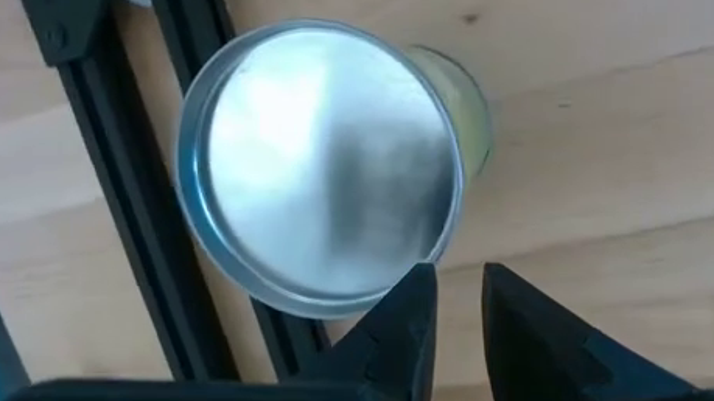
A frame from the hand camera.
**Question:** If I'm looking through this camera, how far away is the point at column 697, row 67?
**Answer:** ~6.3 inches

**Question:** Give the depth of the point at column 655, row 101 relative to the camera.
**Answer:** ~6.6 inches

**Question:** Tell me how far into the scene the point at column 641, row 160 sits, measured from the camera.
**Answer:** ~6.8 inches

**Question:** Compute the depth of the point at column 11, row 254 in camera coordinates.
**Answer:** ~11.1 inches

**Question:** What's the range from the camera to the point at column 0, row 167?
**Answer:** ~10.5 inches

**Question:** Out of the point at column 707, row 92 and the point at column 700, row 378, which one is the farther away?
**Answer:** The point at column 700, row 378

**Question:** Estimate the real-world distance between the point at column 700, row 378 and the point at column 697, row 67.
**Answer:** ~4.8 inches

